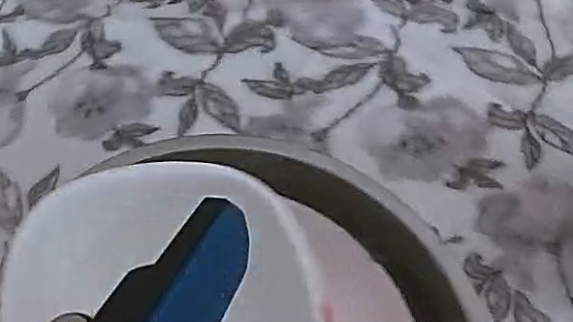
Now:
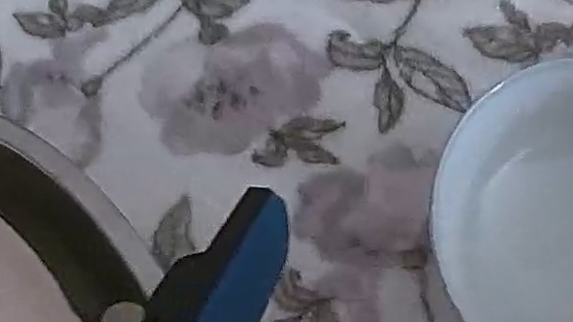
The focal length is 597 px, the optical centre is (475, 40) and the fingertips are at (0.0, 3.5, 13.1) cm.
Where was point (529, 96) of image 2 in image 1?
out of view
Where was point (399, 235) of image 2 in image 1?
[544, 232]
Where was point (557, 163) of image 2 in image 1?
out of view
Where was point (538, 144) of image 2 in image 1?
out of view
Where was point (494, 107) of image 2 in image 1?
out of view
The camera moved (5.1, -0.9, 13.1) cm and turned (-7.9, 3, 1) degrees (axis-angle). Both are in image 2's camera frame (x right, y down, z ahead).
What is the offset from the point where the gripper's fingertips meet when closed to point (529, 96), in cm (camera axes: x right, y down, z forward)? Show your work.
In image 1: out of view, so can't triangulate
Depth ~ 20.2 cm
Right of the camera = (x - centre x) * depth / focal length = (529 - 475) * 20.2 / 597 = 1.8 cm
Down from the camera = (y - centre y) * depth / focal length = (96 - 40) * 20.2 / 597 = 1.9 cm
Offset = (right, down, depth) - fingertips = (1.8, 1.9, 20.2) - (0.0, 3.5, 13.1) = (1.8, -1.6, 7.1) cm
Between the fingers? no
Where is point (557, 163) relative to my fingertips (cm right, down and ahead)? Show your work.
In image 1: out of view, so can't triangulate
Depth ~ 21.4 cm
Right of the camera = (x - centre x) * depth / focal length = (557 - 475) * 21.4 / 597 = 2.9 cm
Down from the camera = (y - centre y) * depth / focal length = (163 - 40) * 21.4 / 597 = 4.4 cm
Offset = (right, down, depth) - fingertips = (2.9, 4.4, 21.4) - (0.0, 3.5, 13.1) = (2.9, 0.9, 8.3) cm
Between the fingers? no
